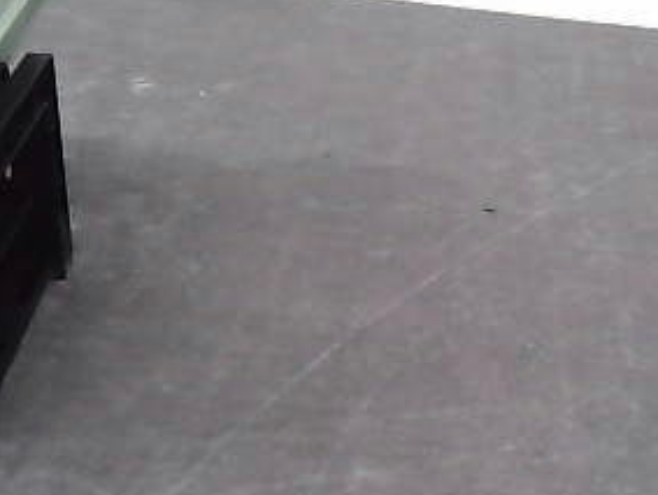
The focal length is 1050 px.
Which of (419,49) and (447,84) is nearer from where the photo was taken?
(447,84)

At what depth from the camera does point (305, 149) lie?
0.489 m

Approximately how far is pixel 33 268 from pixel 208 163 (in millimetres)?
129

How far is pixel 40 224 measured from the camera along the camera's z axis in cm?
36.2

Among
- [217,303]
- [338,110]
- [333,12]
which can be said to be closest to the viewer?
[217,303]

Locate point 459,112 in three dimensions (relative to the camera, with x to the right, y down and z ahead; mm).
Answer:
(67, -69, 542)

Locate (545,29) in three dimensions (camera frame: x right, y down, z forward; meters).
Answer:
(0.138, -0.139, 0.671)

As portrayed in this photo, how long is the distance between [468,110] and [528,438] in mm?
262

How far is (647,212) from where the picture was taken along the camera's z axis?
45.9cm

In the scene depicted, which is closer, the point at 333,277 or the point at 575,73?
the point at 333,277

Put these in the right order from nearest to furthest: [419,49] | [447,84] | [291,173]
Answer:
[291,173]
[447,84]
[419,49]

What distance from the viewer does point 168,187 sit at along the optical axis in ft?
1.468

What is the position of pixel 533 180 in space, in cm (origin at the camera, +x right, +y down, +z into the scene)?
(9.4, -3.1, 47.9)

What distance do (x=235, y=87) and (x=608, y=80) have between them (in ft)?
0.703

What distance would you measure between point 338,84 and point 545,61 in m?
0.138

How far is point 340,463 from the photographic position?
11.98 inches

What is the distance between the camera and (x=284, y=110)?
1.733 ft

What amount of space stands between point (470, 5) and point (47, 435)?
47.5 centimetres

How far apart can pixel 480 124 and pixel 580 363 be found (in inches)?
8.07

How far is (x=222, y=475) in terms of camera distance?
0.978 feet

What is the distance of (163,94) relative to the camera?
0.531 meters

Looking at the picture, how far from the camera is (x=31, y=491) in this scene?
0.289 metres

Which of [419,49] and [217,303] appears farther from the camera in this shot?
[419,49]
